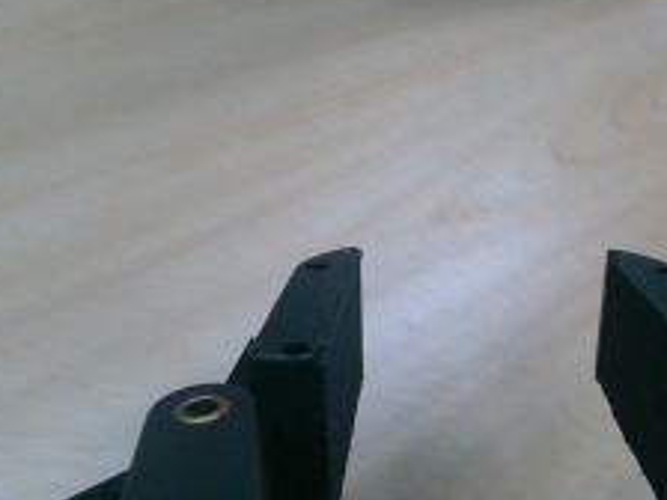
Prompt: If you measured straight from pixel column 212, row 328 to pixel column 513, row 421 with a ruler, what would you get in cm? A rough figure will do. Answer in a sentence.
Response: As the crow flies, pixel column 212, row 328 to pixel column 513, row 421 is 7 centimetres.

Prompt: Can you tell how far pixel column 90, row 49 is from the camera in cm? A rough figure will do. Answer in a sentence.
Response: The camera's distance to pixel column 90, row 49 comes out to 20 centimetres.

Prompt: Looking at this photo, what's the depth of pixel column 55, row 105 in cm? A rough figure will do. Answer in a sentence.
Response: Pixel column 55, row 105 has a depth from the camera of 19 centimetres.

